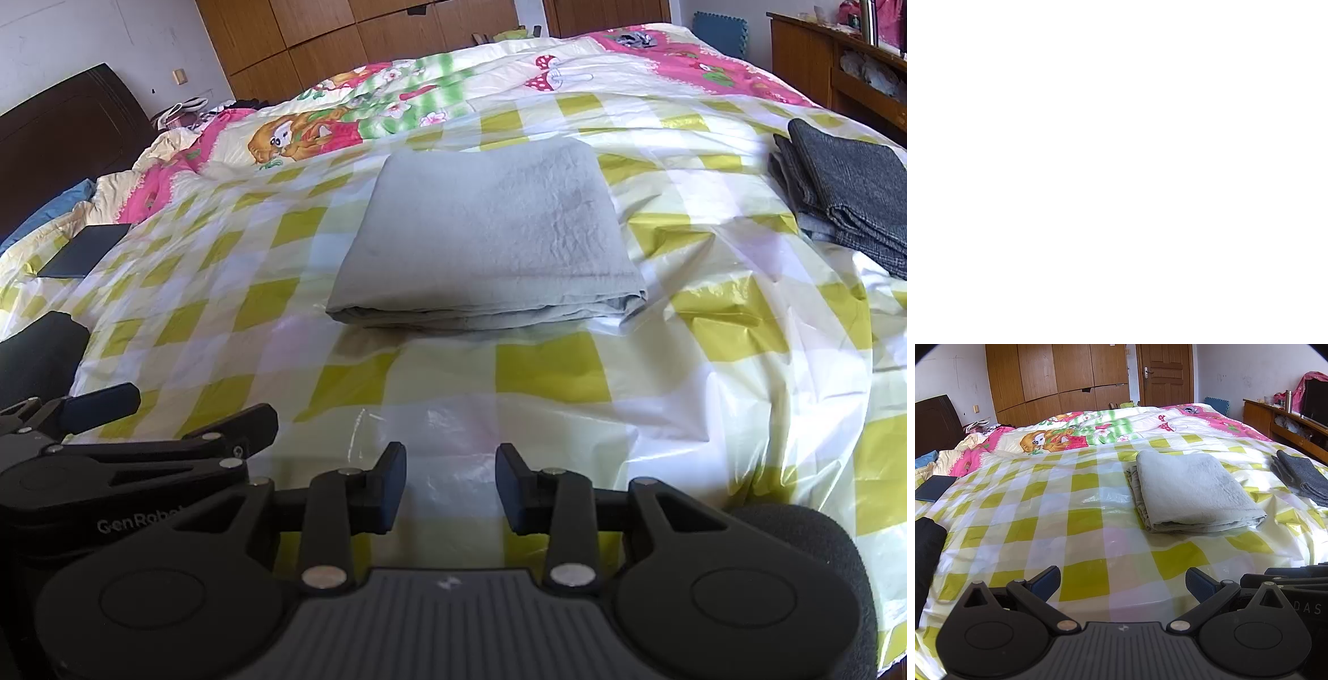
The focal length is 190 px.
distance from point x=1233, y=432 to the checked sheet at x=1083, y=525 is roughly 820 millimetres
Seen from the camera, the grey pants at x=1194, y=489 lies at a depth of 323 millimetres.
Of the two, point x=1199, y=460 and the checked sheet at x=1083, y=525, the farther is point x=1199, y=460.
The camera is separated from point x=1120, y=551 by 245 millimetres.
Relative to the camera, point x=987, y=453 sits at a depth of 662 millimetres.
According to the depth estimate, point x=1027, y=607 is 68 millimetres from the camera.
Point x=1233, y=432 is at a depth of 704 millimetres.
